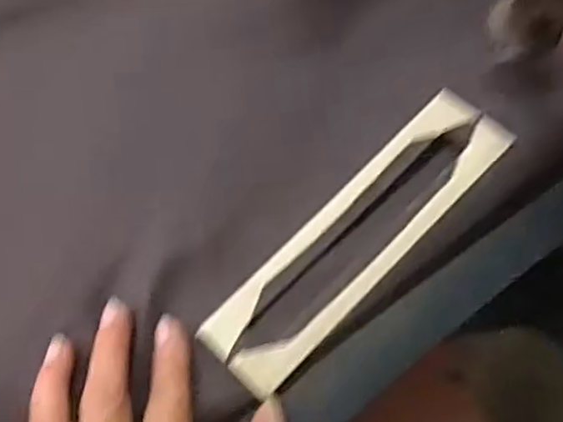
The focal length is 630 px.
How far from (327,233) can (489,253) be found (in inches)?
2.88

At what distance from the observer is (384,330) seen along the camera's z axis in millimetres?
272

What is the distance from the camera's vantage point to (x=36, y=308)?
0.273 metres

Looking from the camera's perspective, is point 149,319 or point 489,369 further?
point 489,369

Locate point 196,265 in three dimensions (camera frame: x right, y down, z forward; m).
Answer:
(-0.038, 0.024, 0.279)

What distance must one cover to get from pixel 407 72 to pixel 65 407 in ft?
0.702

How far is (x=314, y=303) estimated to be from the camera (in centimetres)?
27.3

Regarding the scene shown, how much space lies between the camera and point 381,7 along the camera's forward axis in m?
0.317

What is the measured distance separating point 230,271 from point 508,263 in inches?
4.90

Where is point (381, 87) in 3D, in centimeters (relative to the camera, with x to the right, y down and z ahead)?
(4.8, -6.0, 30.9)

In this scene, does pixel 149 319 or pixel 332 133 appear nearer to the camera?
pixel 149 319

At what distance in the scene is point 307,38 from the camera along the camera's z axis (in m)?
0.319

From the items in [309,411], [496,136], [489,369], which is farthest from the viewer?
[489,369]

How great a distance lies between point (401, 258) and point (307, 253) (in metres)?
0.041

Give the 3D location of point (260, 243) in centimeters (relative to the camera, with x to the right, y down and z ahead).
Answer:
(-0.9, 1.5, 28.5)

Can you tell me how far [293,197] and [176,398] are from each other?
0.106 m

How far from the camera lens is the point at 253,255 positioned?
283 mm

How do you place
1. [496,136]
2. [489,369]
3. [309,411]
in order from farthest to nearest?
1. [489,369]
2. [496,136]
3. [309,411]

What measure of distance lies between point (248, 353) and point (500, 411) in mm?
967

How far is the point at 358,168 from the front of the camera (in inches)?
11.74

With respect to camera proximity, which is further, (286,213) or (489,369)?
(489,369)

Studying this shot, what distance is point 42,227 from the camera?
28.6cm

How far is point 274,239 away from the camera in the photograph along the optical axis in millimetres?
286
